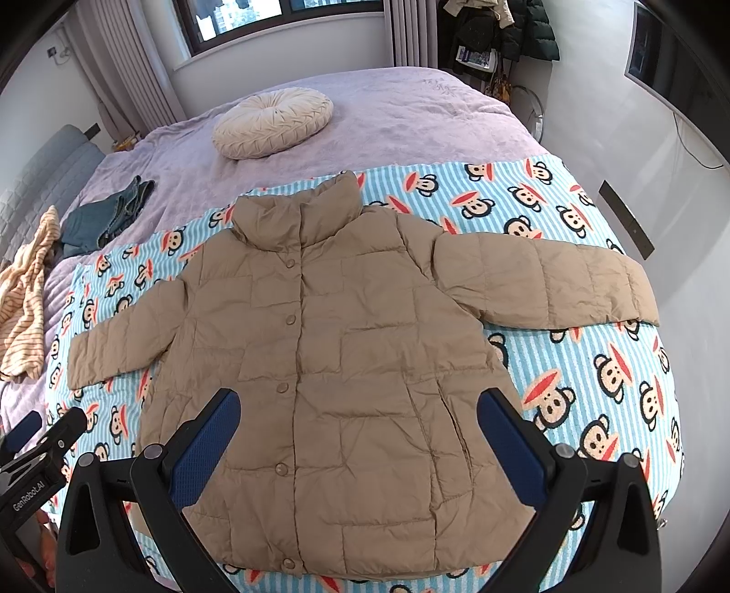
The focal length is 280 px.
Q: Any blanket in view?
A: yep
